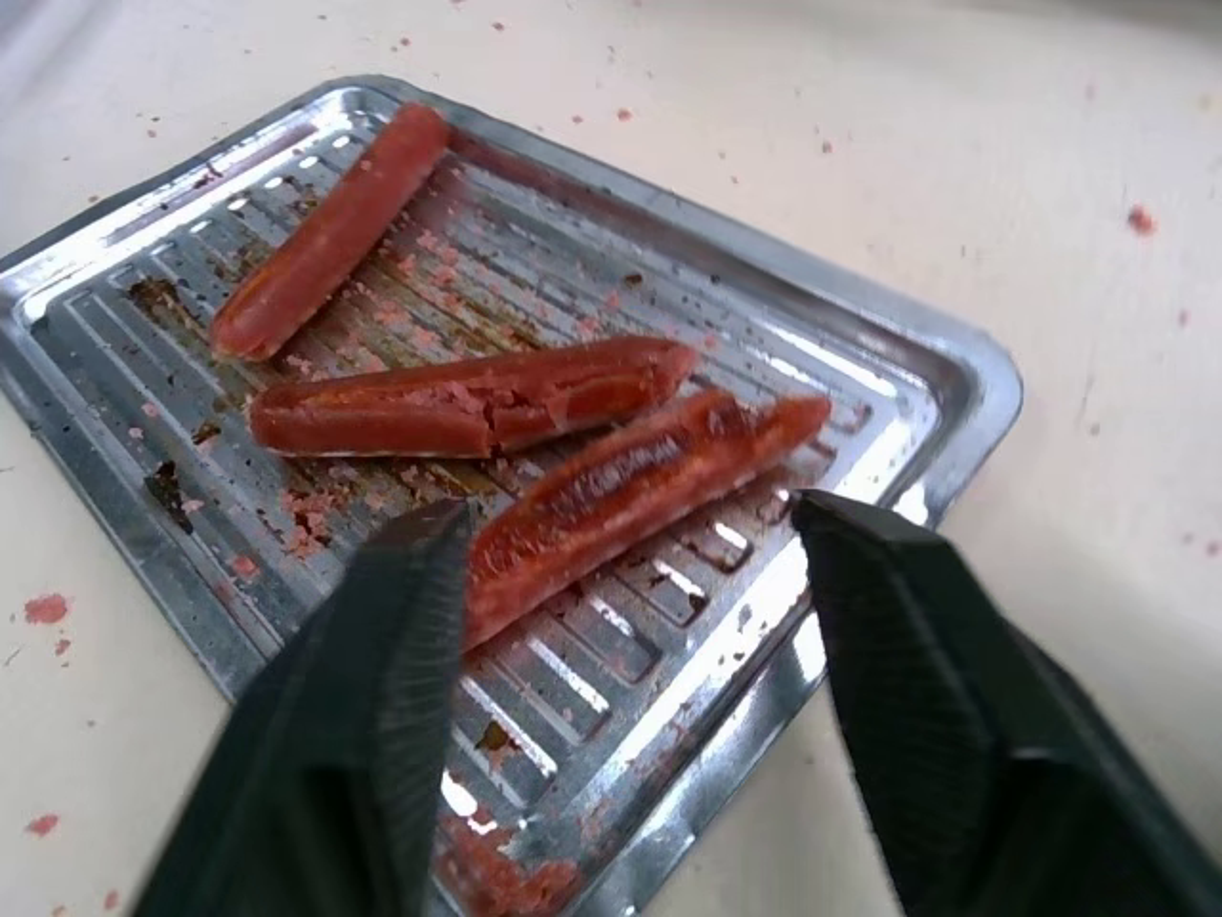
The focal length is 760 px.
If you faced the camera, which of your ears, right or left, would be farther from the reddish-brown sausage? Left.
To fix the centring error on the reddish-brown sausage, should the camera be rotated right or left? Left.
